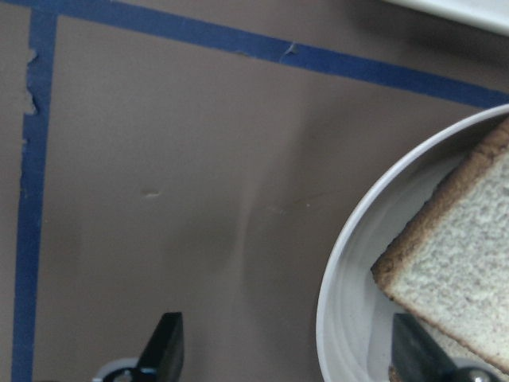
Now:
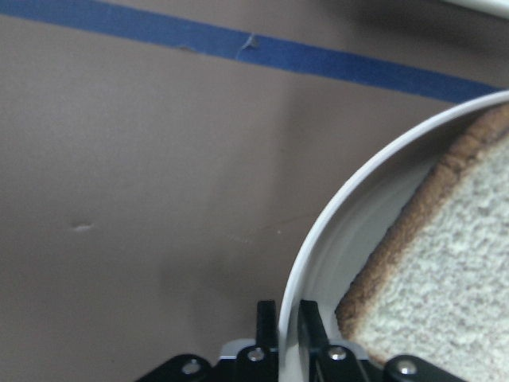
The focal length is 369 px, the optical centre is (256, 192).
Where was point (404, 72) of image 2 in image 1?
[415, 76]
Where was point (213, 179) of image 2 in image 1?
[257, 159]
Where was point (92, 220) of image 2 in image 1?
[159, 189]
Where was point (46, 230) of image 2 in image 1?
[123, 196]
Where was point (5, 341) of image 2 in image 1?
[83, 287]
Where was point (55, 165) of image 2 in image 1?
[133, 143]
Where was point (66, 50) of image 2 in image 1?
[148, 53]
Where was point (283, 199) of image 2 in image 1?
[312, 178]
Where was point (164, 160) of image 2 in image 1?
[218, 142]
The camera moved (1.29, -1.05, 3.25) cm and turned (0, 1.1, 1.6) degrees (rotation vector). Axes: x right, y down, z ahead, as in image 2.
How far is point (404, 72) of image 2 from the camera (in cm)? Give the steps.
Match in image 1: (415, 76)
Lens distortion: small
With the camera's turn undone = (415, 76) rotated by (0, -1.1, -1.6) degrees = (403, 73)
Shift in x = 403 - 404 = -1 px, too small to triangulate
Depth ≈ 14.2 cm
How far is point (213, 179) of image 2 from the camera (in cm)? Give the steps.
Match in image 1: (257, 159)
Lens distortion: small
With the camera's turn undone = (257, 159) rotated by (0, -1.1, -1.6) degrees = (249, 159)
Shift in x = 249 - 213 = 36 px
Pixels from centre = 249 - 256 = -7 px
Depth = (focal length × move right - pixels from centre × move ahead) / shift = (369 × 1.29 - (-7) × 3.25) / 36 = (476.01 - (-22.75)) / 36 = 498.76 / 36 = 13.9 cm
